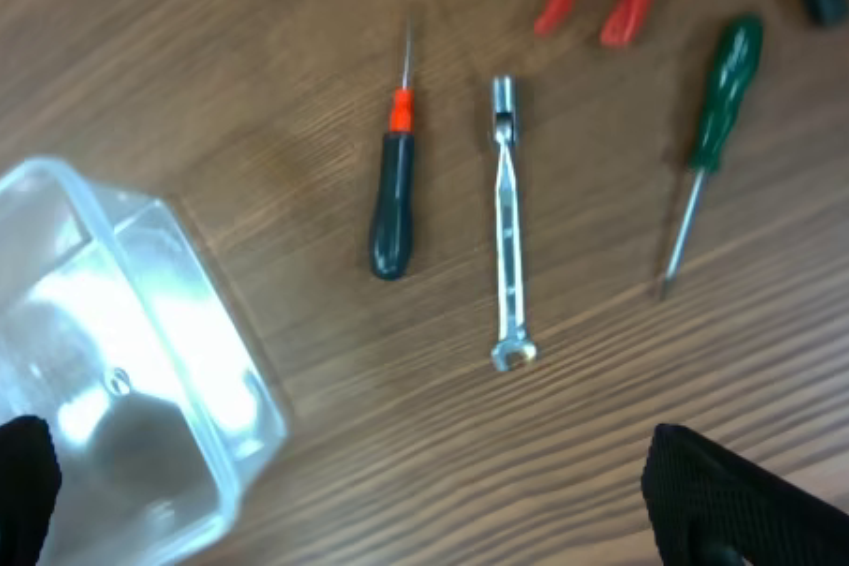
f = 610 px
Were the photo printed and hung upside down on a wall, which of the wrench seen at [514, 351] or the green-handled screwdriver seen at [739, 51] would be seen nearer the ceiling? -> The wrench
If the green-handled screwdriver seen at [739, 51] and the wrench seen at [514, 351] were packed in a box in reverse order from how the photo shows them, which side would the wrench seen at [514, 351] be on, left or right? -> Right
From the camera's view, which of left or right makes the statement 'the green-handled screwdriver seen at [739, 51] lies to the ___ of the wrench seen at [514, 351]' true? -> Right
